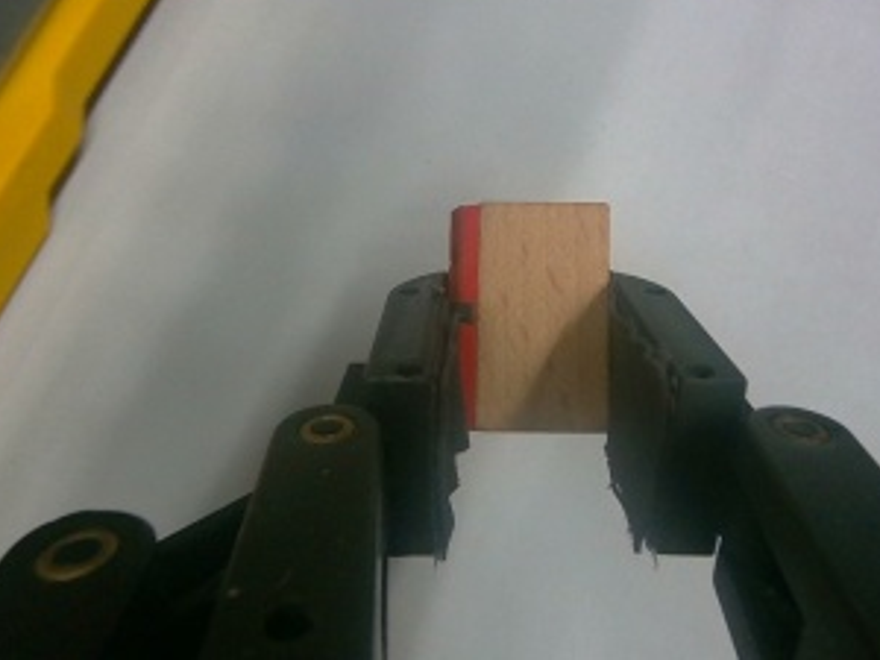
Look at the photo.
- sensor-to-wooden block located at (541,239) distance (inches): 3
